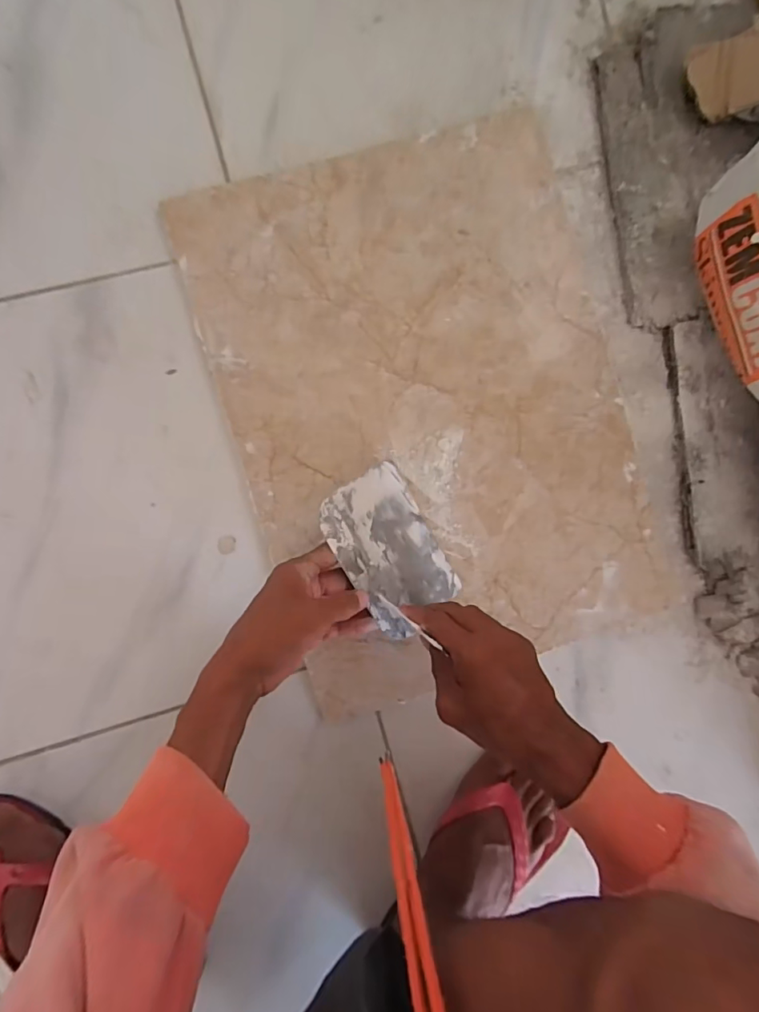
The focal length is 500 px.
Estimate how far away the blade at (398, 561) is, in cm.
44.0
